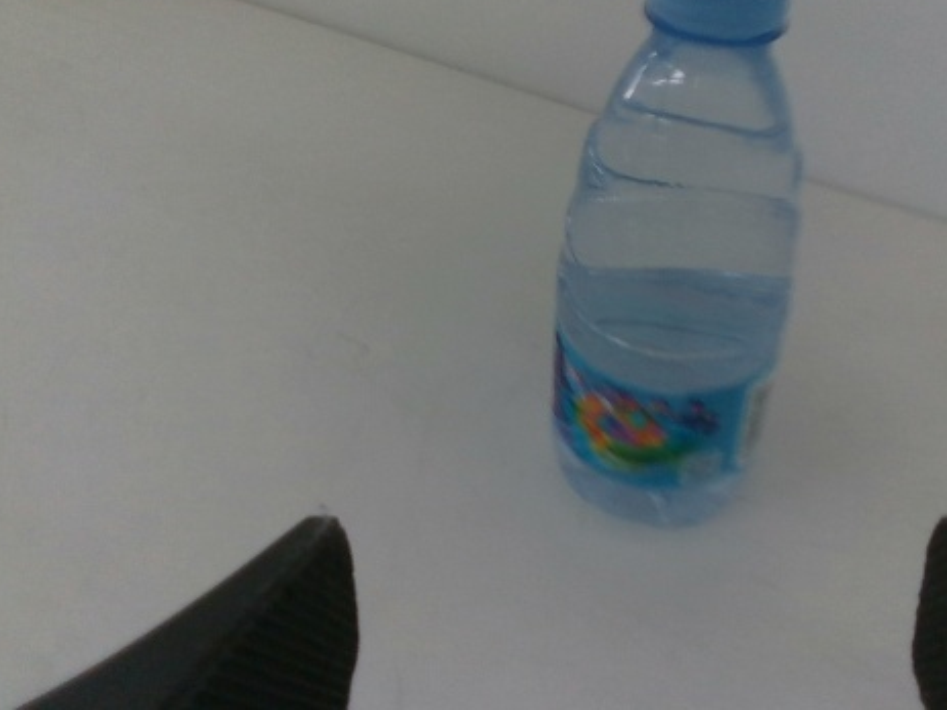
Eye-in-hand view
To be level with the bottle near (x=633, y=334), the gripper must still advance 5.2 inches.
